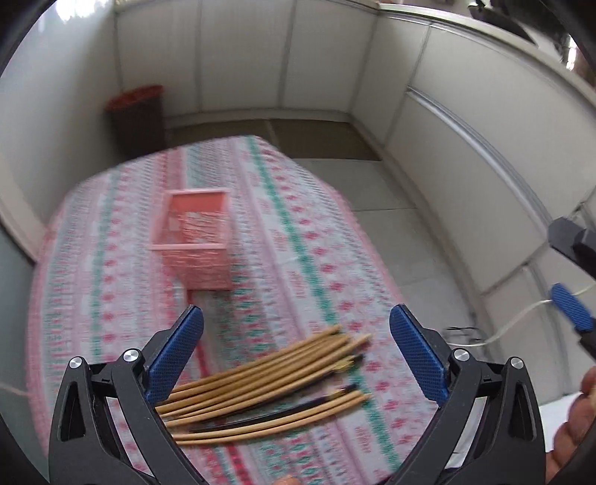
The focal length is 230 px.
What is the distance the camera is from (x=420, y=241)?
746mm

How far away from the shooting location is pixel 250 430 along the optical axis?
0.578 ft

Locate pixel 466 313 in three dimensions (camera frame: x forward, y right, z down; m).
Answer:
(0.586, 0.558, 0.232)

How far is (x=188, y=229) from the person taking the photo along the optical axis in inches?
9.89

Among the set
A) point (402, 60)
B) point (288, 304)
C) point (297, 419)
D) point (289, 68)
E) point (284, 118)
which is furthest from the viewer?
point (284, 118)

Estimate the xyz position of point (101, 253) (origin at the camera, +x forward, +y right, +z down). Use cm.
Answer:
(26.2, -31.1, 1.6)

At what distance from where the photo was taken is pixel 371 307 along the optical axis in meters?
0.285

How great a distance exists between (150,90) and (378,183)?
3.607 feet

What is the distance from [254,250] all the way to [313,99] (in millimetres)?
1070

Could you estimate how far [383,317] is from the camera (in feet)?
0.911

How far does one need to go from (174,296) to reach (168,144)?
0.935m

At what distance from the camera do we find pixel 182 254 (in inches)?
7.79

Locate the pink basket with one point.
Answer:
(194, 243)

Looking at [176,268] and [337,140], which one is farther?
[337,140]

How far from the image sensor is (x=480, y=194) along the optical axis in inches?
20.11

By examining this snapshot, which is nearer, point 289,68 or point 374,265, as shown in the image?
point 374,265

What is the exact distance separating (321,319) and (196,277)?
0.155 meters

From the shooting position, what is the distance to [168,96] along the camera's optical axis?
0.800 m
